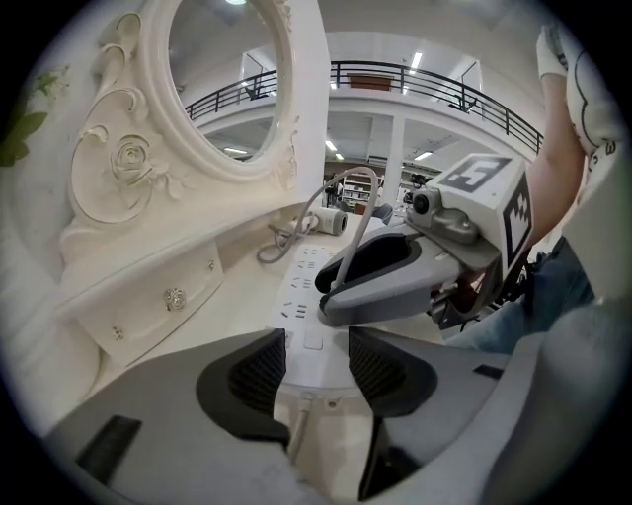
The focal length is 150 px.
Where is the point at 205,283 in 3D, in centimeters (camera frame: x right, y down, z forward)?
(-13.8, 3.8, 15.7)

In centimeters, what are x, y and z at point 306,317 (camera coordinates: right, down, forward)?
(-0.9, 5.9, 13.0)

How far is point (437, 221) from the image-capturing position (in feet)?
0.325

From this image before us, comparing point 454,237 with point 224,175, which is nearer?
point 454,237

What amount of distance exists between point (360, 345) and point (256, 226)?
1.256ft

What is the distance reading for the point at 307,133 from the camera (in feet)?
2.168

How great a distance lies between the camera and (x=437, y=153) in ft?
11.488

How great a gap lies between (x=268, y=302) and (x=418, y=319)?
0.185 meters

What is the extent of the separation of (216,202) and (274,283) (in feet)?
0.712

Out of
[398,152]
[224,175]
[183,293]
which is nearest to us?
[183,293]

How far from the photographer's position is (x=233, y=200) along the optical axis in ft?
1.022

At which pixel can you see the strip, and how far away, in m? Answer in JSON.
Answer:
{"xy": [301, 296], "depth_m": 0.153}

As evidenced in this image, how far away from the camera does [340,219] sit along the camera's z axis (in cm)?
40.9

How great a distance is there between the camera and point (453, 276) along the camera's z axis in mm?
73

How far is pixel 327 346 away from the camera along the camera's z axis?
0.107 m

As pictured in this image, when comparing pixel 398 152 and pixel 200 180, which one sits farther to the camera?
pixel 398 152

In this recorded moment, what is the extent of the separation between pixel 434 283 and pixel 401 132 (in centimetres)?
288.0

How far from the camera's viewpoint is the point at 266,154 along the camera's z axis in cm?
39.8
